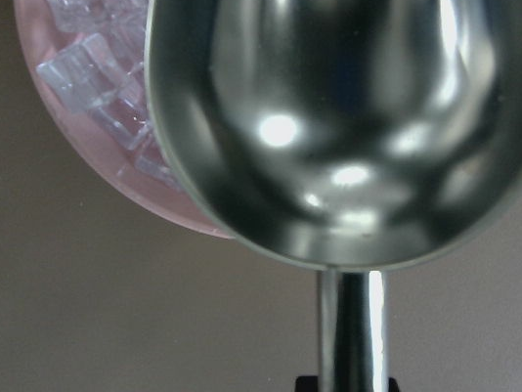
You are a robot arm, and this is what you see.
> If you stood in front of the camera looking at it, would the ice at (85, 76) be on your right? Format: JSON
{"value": "yes"}
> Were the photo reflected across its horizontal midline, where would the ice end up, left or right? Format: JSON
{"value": "left"}
